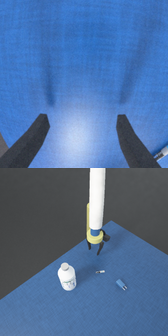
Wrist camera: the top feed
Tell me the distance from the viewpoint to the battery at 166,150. 10.6 cm
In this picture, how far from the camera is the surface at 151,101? 8.9 cm
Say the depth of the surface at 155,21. 6.5 cm
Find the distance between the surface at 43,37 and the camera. 7.6 cm
